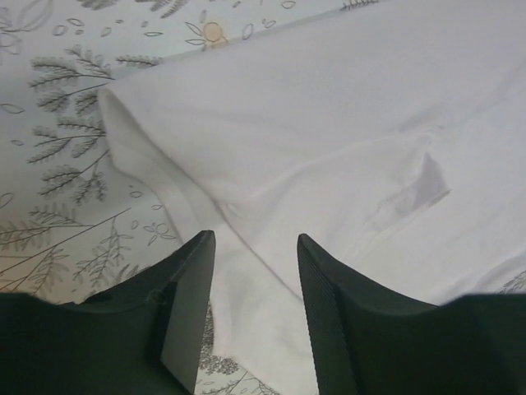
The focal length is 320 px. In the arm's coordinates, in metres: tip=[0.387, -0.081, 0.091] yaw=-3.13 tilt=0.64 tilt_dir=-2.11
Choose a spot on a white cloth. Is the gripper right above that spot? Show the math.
White cloth: at (282, 136)
Going straight down, the gripper lands at: (212, 190)
Gap right in the picture ≈ 0.050 m
Gap up in the picture ≈ 0.034 m
Picture right, in the arm's axes = (cos(yaw), sin(yaw)) = (cos(-3.13), sin(-3.13)) = (-1.000, -0.012)
Picture up, in the arm's axes = (-sin(yaw), cos(yaw)) = (0.012, -1.000)
Move = gap right × picture right + gap up × picture up = 0.050 × (-1.000, -0.012) + 0.034 × (0.012, -1.000) = (-0.050, -0.035) m
New position = tip + move = (0.387, -0.081) + (-0.050, -0.035) = (0.337, -0.116) m
Distance to move = √((-0.050)² + (-0.035)²) = 0.061 m
Lined up (within 0.02 m)? 0.061 ≥ 0.02, so no
